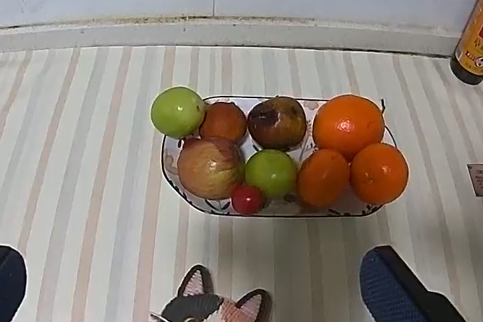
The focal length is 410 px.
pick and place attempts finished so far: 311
The green apple seen at 176,110 width (meters)?
0.056
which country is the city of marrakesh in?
marrakesh is in morocco.
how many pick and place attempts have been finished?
311 attempts have been finished so far.
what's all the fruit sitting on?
a white plate with a dark rim
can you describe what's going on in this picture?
a long white plate of mixed fruit, in green, orange, red and brown, sits on a striped surface near a pale wall. part of a bottle shows in the top right corner, and a cartoon cat's head pokes in at the bottom. dark gripper fingers can be seen at the lower left and right.
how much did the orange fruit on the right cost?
can't tell what it cost just from a photo.
